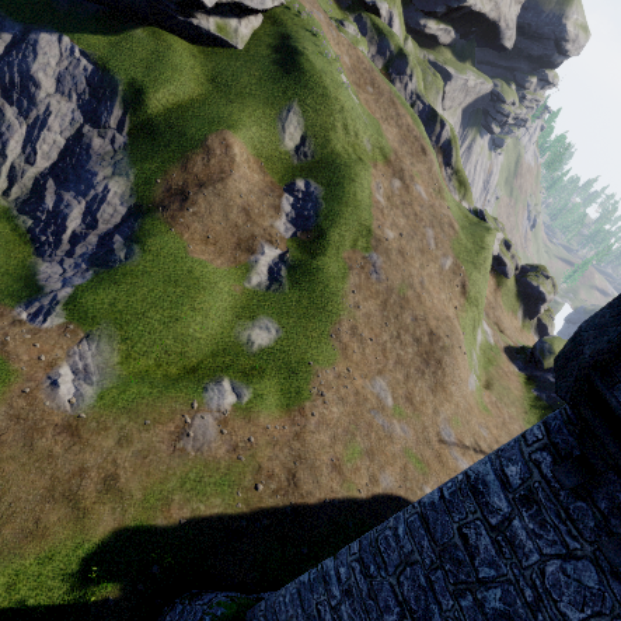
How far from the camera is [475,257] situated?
39475 mm

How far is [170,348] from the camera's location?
23250 mm

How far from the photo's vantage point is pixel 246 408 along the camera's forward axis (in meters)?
21.5

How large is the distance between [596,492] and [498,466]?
142 centimetres

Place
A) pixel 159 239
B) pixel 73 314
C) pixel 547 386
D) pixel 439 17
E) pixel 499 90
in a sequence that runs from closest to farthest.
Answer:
pixel 73 314
pixel 159 239
pixel 547 386
pixel 439 17
pixel 499 90

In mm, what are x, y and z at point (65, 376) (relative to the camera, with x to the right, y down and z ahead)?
(-10872, 2971, 19425)

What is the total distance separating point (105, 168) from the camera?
100 feet

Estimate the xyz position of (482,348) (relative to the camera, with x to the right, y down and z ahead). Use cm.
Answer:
(1564, 361, 4097)

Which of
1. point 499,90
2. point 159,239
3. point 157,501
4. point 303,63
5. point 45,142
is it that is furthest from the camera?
point 499,90

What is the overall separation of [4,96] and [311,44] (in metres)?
23.4

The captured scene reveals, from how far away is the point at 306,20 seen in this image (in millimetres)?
42205

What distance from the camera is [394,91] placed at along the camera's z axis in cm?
4782

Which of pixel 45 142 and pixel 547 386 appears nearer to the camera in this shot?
pixel 45 142

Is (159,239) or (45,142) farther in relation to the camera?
(45,142)

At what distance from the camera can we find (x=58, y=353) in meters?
20.4

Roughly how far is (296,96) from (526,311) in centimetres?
4110

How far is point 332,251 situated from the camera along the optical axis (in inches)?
1244

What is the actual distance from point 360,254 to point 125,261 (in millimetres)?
15793

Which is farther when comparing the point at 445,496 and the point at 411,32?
the point at 411,32

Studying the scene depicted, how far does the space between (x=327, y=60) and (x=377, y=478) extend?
3397 cm

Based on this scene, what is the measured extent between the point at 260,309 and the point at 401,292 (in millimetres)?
10845

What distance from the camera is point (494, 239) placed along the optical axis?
43.9 m

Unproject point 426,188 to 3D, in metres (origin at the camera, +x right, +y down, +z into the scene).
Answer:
(10.43, -10.73, 42.09)
